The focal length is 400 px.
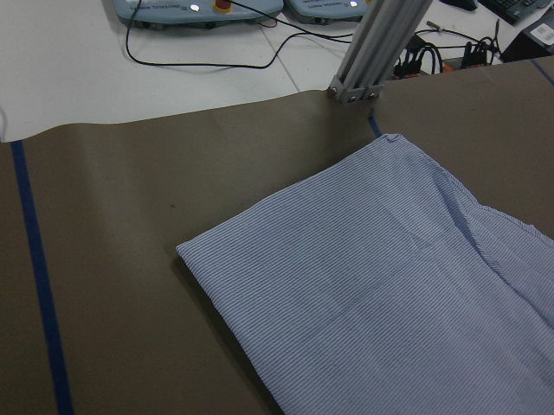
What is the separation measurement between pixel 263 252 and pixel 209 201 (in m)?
0.076

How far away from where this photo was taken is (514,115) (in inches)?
23.98

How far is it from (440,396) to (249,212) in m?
0.242

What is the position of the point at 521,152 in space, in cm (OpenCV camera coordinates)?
(34.4, -8.1, 56.7)

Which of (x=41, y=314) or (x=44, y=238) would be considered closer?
(x=41, y=314)

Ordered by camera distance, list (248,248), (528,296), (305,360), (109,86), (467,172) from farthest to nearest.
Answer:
(109,86) > (467,172) > (528,296) > (248,248) > (305,360)

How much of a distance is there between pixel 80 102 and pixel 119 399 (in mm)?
428

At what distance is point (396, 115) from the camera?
54.4 cm

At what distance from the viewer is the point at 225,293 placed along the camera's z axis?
0.359 meters

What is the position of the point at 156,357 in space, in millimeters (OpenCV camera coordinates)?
(-96, 118, 320)

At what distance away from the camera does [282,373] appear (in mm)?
336

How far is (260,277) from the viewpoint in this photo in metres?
0.376

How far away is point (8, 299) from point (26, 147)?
0.505ft

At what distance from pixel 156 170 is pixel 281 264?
159mm

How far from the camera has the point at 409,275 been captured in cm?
41.6

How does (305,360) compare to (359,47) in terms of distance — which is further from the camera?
(359,47)

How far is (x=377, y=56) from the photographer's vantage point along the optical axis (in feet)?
1.558

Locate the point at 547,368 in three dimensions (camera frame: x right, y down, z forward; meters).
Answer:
(0.263, 0.155, 0.390)

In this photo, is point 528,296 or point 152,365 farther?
point 528,296

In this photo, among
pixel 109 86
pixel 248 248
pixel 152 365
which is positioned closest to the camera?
pixel 152 365

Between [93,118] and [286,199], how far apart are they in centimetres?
31.7

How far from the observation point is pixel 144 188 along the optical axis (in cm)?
39.7

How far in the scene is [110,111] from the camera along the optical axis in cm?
57.1
